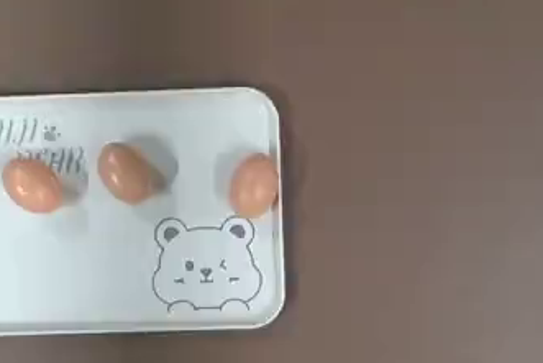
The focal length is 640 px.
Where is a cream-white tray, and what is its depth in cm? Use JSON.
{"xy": [117, 280], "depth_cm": 59.9}
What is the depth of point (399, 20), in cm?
57.3
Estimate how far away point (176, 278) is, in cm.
59.7
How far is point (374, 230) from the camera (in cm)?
59.0
